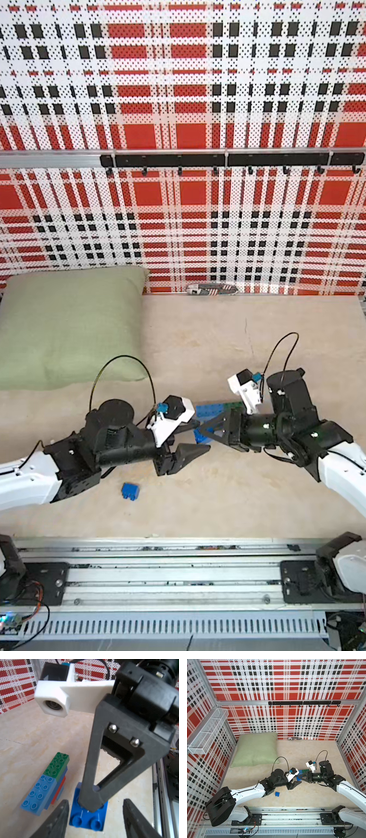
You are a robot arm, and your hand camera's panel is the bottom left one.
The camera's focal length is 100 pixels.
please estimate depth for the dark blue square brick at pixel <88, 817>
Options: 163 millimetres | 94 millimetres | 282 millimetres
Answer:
94 millimetres
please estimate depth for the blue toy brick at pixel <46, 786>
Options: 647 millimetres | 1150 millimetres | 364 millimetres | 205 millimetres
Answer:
205 millimetres
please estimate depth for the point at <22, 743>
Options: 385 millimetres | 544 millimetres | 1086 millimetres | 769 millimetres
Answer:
385 millimetres
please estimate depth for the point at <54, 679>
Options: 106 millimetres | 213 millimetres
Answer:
106 millimetres
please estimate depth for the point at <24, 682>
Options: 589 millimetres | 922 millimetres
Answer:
589 millimetres
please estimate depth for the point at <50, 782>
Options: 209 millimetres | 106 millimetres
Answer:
209 millimetres
